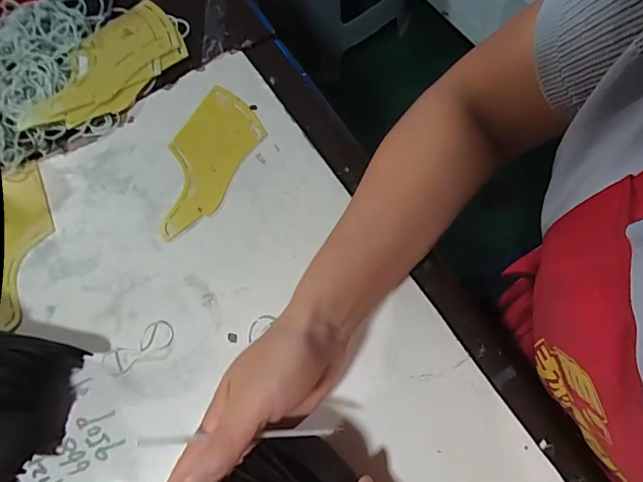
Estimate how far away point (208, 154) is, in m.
0.387
